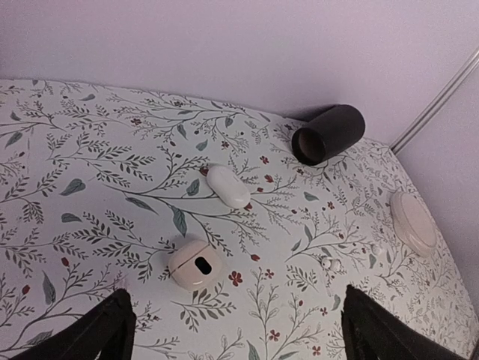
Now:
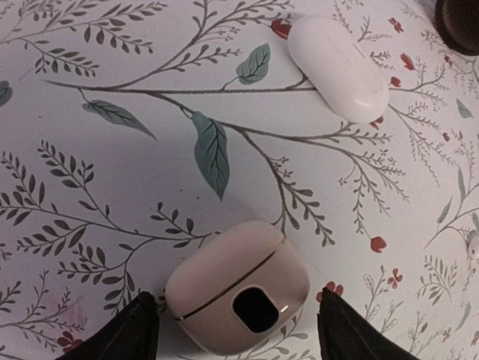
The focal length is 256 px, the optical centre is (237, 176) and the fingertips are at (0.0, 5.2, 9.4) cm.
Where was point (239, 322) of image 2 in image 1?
[197, 269]
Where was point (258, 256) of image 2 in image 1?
[202, 246]
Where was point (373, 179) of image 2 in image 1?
[248, 231]
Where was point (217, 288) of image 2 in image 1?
[188, 256]
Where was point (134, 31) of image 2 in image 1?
[143, 169]
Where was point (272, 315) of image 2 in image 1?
[209, 268]
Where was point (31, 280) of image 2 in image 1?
[99, 268]
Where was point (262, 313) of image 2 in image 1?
[205, 267]
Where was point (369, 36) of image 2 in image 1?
[247, 169]
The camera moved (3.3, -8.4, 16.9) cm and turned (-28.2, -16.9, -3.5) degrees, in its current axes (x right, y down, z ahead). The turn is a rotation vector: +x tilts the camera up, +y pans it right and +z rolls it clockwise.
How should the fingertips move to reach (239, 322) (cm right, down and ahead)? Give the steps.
Same point in image 1: (197, 269)
Lens distortion: large, but it mostly cancels out here
Without the rotation = (197, 269) rotated by (28.2, 16.9, 3.5) degrees = (273, 138)
Disparity in y = 138 − 322 = -184 px
Pixels from centre = 138 − 176 = -38 px
Depth = (focal length × move down − pixels from centre × move ahead) ÷ disparity = (256 × (-8.4) − (-38) × 16.9) ÷ (-184) = (-2150.4 − (-642.2)) ÷ (-184) = -1508.2 ÷ (-184) = 8.2 cm
Right of the camera ≈ 0.1 cm
Down from the camera ≈ 5.3 cm
Offset = (right, down, depth) − fingertips = (0.1, 5.3, 8.2) − (0.0, 5.2, 9.4) = (0.1, 0.1, -1.2) cm
Would closing now pinch that exact spot? yes
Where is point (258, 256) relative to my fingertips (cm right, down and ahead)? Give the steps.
Same point in image 1: (202, 246)
Lens distortion: small
Without the rotation = (202, 246) rotated by (28.2, 16.9, 3.5) degrees = (279, 117)
Disparity in y = 117 − 256 = -139 px
Pixels from centre = 117 − 176 = -59 px
Depth = (focal length × move down − pixels from centre × move ahead) ÷ disparity = (256 × (-8.4) − (-59) × 16.9) ÷ (-139) = (-2150.4 − (-997.1)) ÷ (-139) = -1153.3 ÷ (-139) = 8.3 cm
Right of the camera = (x − centre x) × depth ÷ focal length = (258 − 237) × 8.3 ÷ 256 = 0.7 cm
Down from the camera = (y − centre y) × depth ÷ focal length = (256 − 176) × 8.3 ÷ 256 = 2.6 cm
Offset = (right, down, depth) − fingertips = (0.7, 2.6, 8.3) − (0.0, 5.2, 9.4) = (0.7, -2.6, -1.1) cm
Would closing now pinch that exact spot? no
